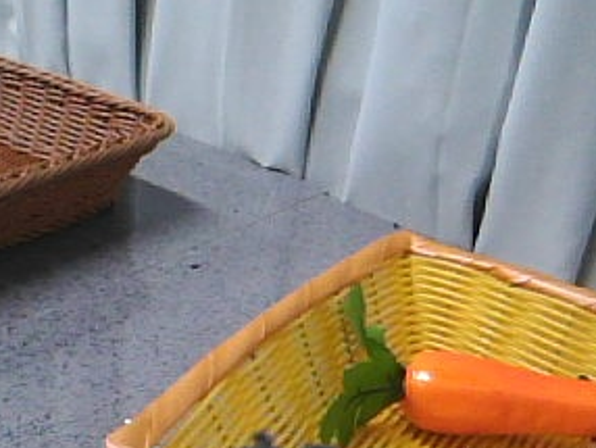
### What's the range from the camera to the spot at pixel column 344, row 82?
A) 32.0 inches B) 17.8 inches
A) 32.0 inches

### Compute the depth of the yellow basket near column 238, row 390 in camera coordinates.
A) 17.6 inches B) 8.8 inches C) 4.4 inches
A) 17.6 inches

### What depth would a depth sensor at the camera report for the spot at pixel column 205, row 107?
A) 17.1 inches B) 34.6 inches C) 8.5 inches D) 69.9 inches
B) 34.6 inches

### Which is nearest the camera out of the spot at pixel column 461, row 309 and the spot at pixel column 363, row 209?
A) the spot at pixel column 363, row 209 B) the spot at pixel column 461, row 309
B) the spot at pixel column 461, row 309

